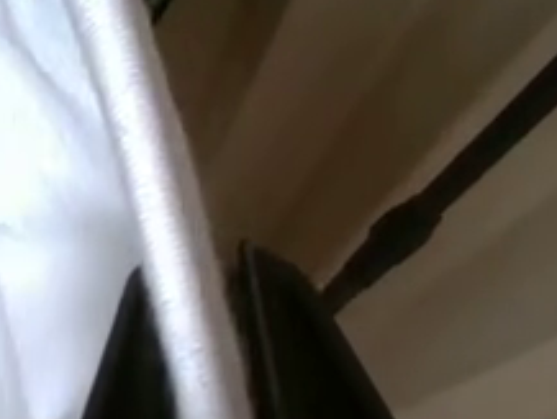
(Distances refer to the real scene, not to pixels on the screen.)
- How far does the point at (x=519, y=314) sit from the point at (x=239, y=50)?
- approx. 43.5 cm
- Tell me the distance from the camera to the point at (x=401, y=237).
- approx. 55.4 cm
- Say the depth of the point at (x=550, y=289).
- approx. 92.9 cm
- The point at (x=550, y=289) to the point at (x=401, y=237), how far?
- approx. 43.5 cm
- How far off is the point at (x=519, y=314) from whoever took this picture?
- approx. 98.2 cm
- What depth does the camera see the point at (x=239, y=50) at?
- approx. 93.3 cm
